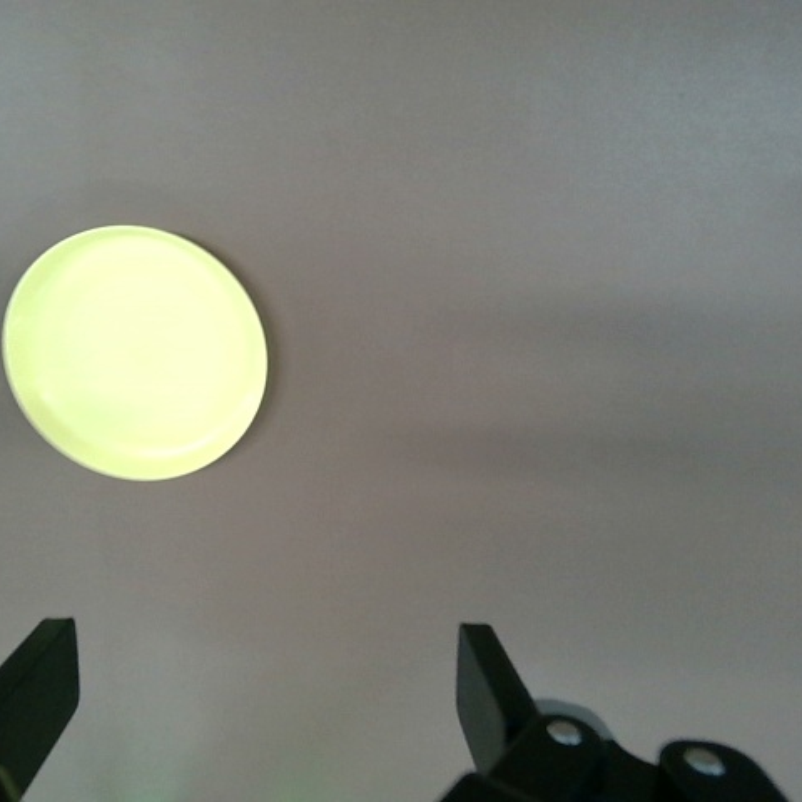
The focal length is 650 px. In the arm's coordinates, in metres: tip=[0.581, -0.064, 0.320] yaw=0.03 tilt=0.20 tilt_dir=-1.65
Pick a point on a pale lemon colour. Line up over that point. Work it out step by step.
Pale lemon colour: pixel (137, 351)
Spot straight below the gripper: (305, 350)
Error right in the image ~ -0.122 m
Error up in the image ~ 0.001 m
Image right, in the arm's axes = (cos(yaw), sin(yaw)) = (cos(0.03), sin(0.03)) = (1.000, 0.030)
Image up, in the arm's axes = (-sin(yaw), cos(yaw)) = (-0.030, 1.000)
Move = error right * image right + error up * image up = -0.122 * (1.000, 0.030) + 0.001 * (-0.030, 1.000) = (-0.122, -0.003) m
Goal = tip + move = (0.581, -0.064) + (-0.122, -0.003) = (0.459, -0.067) m
Length of the move = sqrt((-0.122)**2 + (-0.003)**2) = 0.122 m
Lined up to begin with (within 0.02 m)? 0.122 >= 0.02, so no
